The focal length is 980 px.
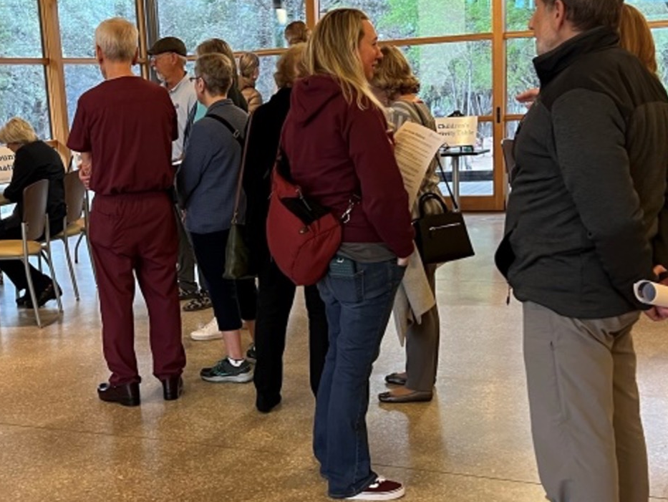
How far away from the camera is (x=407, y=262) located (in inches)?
121

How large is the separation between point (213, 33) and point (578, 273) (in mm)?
9066

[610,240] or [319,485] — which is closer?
[610,240]

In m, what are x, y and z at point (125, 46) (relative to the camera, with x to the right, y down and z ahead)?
(-0.84, -0.83, 3.90)

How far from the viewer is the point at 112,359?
4032mm

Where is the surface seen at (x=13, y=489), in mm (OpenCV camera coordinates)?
(-1076, 800, 3183)

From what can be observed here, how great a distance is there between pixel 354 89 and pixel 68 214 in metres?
4.00

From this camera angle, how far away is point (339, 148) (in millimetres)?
2790

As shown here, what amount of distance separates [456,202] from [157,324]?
5499 mm

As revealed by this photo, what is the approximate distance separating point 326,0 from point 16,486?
7.85 m

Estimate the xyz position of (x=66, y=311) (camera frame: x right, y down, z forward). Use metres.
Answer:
(-1.69, 0.38, 6.03)

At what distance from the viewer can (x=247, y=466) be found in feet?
11.0

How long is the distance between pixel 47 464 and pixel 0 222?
10.8 feet

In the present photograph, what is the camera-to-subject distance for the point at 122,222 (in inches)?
153

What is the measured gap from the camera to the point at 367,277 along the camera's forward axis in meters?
2.85

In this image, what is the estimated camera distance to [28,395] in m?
4.23

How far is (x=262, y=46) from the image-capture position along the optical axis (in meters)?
10.6

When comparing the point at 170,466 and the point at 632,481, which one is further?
the point at 170,466

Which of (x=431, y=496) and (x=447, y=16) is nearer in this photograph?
(x=431, y=496)

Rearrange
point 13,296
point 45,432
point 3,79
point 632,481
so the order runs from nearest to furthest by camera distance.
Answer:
point 632,481, point 45,432, point 13,296, point 3,79

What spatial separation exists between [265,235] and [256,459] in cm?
83

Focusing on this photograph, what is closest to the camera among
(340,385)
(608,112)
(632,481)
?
(608,112)

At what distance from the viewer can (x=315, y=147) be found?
2.80 metres
